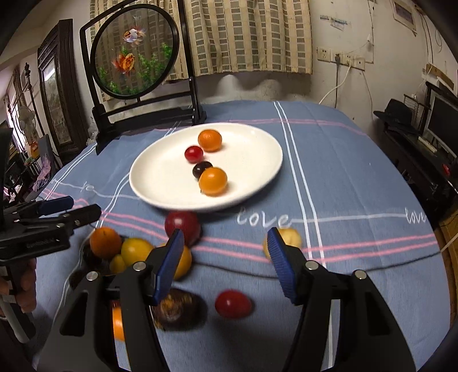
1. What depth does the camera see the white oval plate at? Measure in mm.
Estimated at 303mm.
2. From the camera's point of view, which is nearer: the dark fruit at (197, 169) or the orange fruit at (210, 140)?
The dark fruit is the nearer one.
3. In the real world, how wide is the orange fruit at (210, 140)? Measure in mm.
45mm
